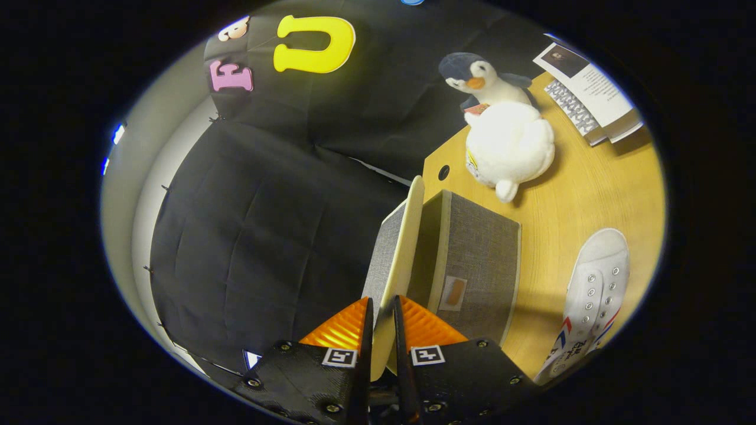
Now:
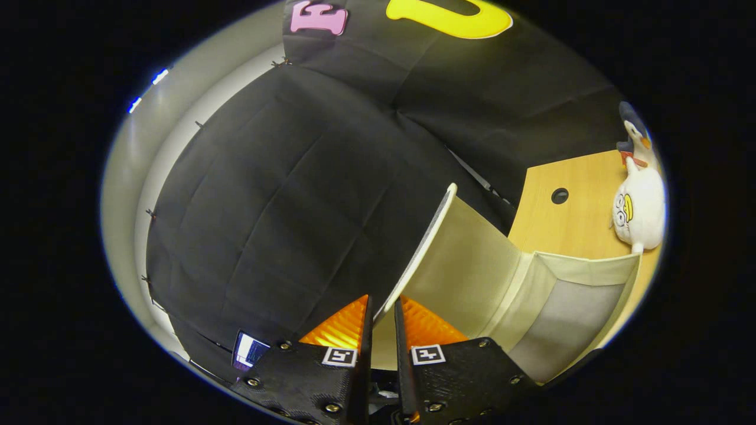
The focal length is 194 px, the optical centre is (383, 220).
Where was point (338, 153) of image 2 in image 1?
[277, 192]
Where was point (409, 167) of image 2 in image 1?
[334, 189]
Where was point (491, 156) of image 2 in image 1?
[398, 160]
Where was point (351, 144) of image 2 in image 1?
[285, 182]
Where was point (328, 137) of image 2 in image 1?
[266, 180]
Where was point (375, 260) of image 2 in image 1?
[330, 270]
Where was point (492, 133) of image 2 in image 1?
[387, 142]
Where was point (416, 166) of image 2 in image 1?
[339, 187]
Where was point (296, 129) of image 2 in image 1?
[242, 179]
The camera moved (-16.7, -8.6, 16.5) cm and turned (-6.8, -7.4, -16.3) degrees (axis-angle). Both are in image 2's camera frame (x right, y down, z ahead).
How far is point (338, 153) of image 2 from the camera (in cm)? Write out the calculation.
In image 1: (277, 192)
Lens distortion: too large to triangulate
Estimated depth ≈ 79.5 cm
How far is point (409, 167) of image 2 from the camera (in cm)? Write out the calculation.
In image 1: (334, 189)
Lens distortion: too large to triangulate
Estimated depth ≈ 81.8 cm
